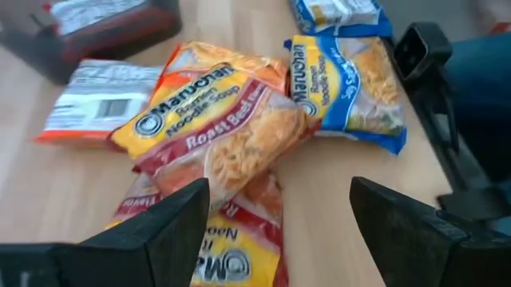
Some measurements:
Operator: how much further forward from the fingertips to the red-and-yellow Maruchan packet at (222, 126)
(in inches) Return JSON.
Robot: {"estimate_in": 3.2}
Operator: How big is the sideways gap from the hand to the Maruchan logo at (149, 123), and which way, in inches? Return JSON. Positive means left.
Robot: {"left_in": 3.6}
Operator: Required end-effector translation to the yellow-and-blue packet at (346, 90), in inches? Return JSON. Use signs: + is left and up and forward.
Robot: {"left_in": -2.9, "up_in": 0.8, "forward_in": 6.0}
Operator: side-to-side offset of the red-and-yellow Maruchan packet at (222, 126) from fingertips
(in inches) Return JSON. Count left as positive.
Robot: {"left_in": 1.4}
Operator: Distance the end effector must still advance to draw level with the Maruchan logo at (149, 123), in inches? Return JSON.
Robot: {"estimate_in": 3.5}
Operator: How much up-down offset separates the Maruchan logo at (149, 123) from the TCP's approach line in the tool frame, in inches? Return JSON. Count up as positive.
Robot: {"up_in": 0.2}
